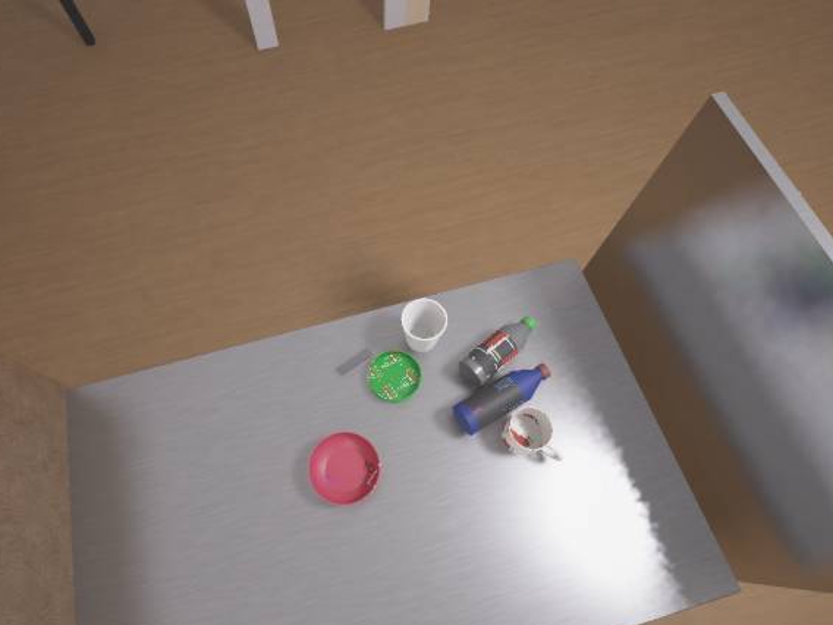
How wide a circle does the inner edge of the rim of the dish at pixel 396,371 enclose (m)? 0.098
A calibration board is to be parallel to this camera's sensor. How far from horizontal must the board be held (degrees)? 26
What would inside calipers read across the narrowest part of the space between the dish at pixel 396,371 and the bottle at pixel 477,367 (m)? 0.072
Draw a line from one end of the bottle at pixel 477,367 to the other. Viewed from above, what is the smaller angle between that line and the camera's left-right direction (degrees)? 42
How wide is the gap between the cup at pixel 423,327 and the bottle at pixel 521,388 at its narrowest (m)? 0.118
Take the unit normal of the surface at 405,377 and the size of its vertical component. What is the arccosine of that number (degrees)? 0
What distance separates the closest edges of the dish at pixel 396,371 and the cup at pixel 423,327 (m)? 0.016
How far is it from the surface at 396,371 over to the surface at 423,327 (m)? 0.108
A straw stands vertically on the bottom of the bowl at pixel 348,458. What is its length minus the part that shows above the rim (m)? 0.034
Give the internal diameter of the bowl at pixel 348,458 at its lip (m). 0.123
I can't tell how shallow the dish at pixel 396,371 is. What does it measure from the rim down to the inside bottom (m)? 0.016
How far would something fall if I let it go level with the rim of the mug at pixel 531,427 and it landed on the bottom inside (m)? 0.055
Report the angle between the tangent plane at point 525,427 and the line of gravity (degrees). 90
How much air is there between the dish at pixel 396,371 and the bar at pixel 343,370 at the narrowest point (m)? 0.015
